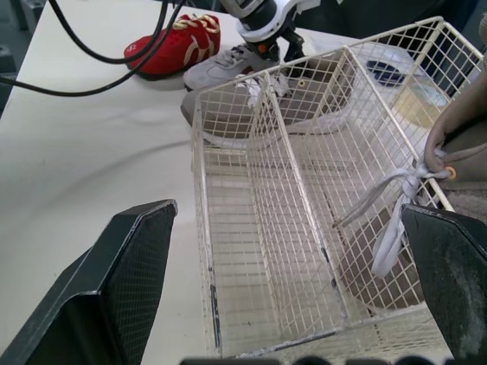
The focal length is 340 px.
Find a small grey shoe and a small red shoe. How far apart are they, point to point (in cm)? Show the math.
Small grey shoe: pixel (221, 67), depth: about 46.5 cm
Small red shoe: pixel (191, 42), depth: about 49.3 cm
Difference across the image: about 6.7 cm
Depth difference = 49.3 - 46.5 = 2.8 cm
Distance = sqrt(difference across the image^2 + depth difference^2) = sqrt(6.7^2 + 2.8^2) = 7.3 cm
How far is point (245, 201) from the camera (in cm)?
38.6
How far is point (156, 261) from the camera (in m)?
0.084
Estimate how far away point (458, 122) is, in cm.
20.4
